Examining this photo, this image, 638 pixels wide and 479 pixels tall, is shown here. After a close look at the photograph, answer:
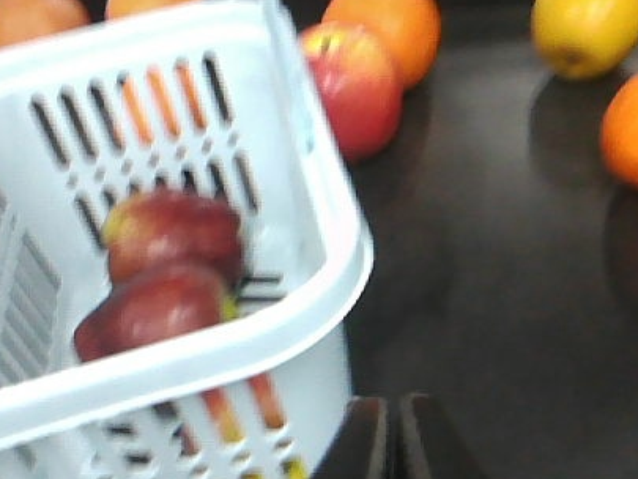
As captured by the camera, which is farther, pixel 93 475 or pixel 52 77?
pixel 52 77

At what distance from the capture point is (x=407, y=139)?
1.954ft

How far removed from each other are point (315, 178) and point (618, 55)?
37.2 centimetres

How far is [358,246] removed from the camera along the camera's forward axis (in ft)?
0.891

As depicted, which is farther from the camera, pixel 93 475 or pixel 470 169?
pixel 470 169

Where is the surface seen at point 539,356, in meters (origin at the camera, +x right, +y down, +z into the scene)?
(0.116, 0.062, 0.403)

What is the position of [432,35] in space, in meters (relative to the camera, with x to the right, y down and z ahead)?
(0.090, -0.163, 0.621)

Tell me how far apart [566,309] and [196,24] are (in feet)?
0.862

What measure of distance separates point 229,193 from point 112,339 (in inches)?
6.16

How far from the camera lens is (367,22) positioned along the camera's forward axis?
1.972 ft

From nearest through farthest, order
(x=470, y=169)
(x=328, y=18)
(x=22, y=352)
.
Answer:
(x=22, y=352)
(x=470, y=169)
(x=328, y=18)

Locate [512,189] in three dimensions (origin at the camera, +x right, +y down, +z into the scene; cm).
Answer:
(13.1, -3.4, 52.0)

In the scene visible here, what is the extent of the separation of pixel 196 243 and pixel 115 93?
100 millimetres

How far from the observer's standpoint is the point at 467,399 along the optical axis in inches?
15.43

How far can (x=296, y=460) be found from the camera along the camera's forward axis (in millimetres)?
320

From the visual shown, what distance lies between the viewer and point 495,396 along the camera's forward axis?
390mm

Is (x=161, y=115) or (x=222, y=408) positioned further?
(x=161, y=115)

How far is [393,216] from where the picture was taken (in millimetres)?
524

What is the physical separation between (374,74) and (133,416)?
33.6 cm

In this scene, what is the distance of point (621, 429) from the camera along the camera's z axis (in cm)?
36.0

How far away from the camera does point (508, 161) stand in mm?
547

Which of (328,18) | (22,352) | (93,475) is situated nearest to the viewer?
(93,475)

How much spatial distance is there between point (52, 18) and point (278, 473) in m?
0.576
